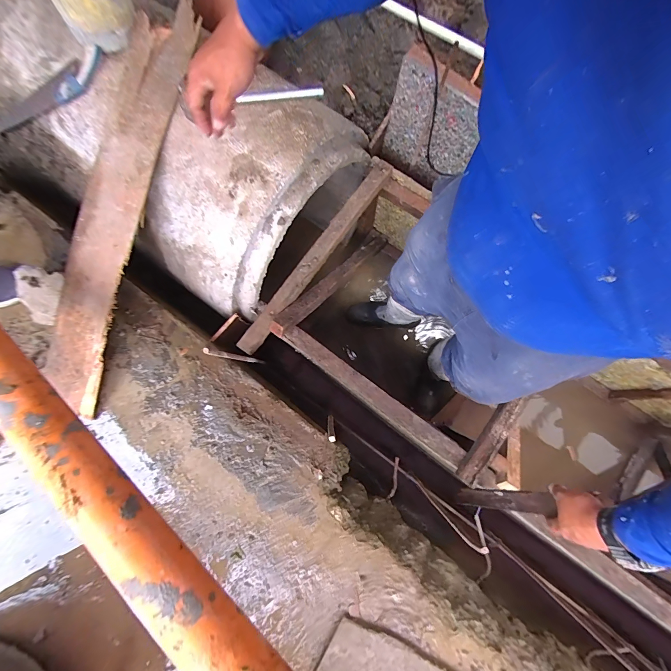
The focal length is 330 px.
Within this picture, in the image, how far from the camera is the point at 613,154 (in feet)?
0.567

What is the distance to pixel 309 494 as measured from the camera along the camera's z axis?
783 millimetres

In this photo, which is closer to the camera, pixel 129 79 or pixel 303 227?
pixel 129 79

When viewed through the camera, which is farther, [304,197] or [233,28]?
[304,197]

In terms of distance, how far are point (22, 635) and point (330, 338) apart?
1.126 m

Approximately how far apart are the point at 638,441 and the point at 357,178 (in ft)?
4.803

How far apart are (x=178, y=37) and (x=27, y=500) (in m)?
1.155

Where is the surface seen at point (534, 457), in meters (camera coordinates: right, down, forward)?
(0.999, 0.615, 1.651)

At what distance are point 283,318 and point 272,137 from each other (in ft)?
1.447

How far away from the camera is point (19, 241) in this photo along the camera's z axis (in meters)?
0.878

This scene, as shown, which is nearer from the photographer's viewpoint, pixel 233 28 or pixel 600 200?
pixel 600 200

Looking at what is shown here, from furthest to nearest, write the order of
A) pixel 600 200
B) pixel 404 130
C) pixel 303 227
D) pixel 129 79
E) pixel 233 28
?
pixel 303 227 → pixel 404 130 → pixel 129 79 → pixel 233 28 → pixel 600 200

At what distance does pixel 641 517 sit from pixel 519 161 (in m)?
0.439

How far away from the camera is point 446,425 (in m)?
1.240

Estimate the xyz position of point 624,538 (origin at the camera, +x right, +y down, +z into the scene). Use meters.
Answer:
(0.360, 0.253, 0.409)

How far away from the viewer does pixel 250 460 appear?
31.24 inches

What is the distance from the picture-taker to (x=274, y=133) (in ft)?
2.600

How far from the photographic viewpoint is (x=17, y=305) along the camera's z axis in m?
0.833

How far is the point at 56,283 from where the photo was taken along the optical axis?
31.35 inches

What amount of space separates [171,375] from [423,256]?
675mm

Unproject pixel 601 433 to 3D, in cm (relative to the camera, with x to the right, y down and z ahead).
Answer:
(114.5, 42.2, 141.2)

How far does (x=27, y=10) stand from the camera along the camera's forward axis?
764mm

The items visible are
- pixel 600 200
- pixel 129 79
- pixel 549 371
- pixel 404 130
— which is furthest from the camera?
pixel 404 130
